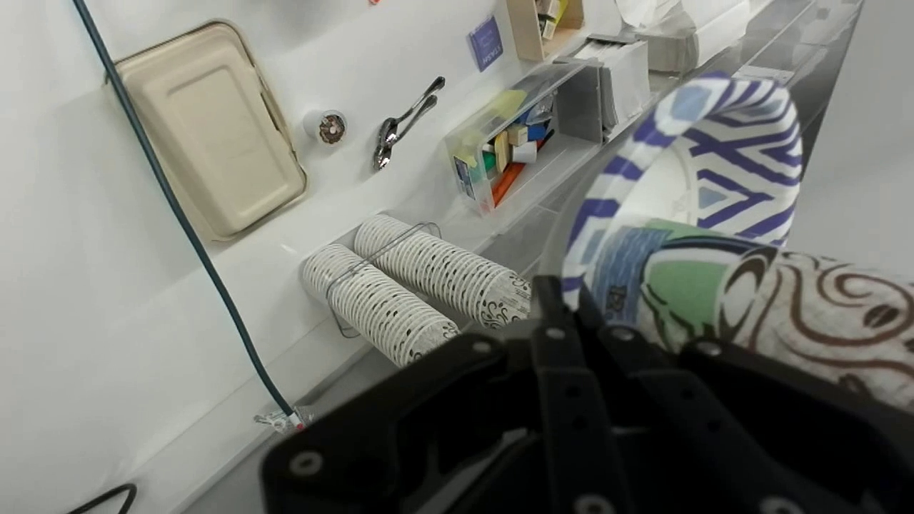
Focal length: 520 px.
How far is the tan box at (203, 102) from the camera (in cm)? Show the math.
Physical size ≈ 21.5 cm
Opposite edges: (173, 40), (260, 218)
Size in the image = √((260 - 173)² + (218 - 40)²) = 198 px
Distance from the camera = focal length × physical size / size in the image = 520 × 21.5 / 198 = 56.5 cm
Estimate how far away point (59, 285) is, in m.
0.598
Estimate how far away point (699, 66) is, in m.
1.188
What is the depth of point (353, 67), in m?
0.750
